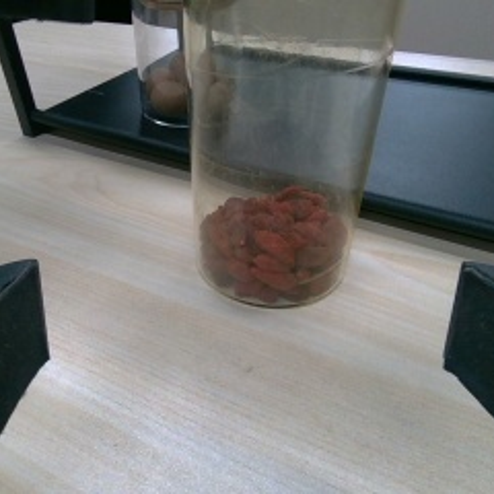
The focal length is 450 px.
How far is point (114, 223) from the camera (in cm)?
22.3
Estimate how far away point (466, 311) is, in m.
0.079
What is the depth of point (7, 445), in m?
0.134
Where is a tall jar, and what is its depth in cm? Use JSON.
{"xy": [287, 56], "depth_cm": 12.2}
